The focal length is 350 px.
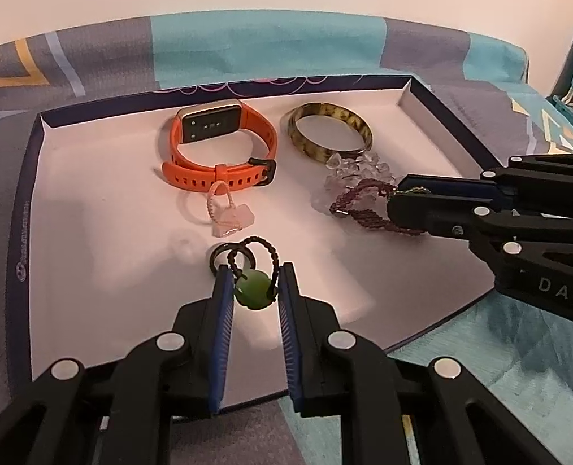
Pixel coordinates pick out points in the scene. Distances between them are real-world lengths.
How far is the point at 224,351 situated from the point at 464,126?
0.245 metres

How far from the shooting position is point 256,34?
0.282 m

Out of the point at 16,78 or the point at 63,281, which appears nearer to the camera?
the point at 63,281

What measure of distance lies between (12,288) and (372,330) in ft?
0.536

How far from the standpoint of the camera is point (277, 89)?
9.19 inches

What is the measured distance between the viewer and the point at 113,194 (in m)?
0.179

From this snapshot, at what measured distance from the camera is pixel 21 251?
4.86 inches

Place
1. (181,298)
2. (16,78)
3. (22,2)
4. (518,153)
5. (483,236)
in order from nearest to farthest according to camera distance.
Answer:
(483,236) < (181,298) < (22,2) < (16,78) < (518,153)

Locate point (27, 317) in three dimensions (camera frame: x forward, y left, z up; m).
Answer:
(0.112, 0.105, -0.040)

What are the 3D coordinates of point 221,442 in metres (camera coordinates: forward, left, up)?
(0.122, 0.024, -0.087)

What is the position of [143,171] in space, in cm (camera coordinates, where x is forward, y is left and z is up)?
(19.3, 8.5, 3.5)

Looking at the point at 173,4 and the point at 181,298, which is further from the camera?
the point at 173,4

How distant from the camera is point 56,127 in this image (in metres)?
0.180

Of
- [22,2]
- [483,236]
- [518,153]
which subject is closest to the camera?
[483,236]

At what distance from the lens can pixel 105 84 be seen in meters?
0.256

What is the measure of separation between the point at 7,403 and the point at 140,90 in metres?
0.264

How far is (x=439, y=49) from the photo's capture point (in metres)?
0.383

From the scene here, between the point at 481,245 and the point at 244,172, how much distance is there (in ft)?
0.410

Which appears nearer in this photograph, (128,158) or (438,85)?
(128,158)

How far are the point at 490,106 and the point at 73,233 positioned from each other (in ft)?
1.378

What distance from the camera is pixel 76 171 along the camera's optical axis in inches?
7.17

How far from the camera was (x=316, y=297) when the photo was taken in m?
0.169

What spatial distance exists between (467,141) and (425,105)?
5.3 cm
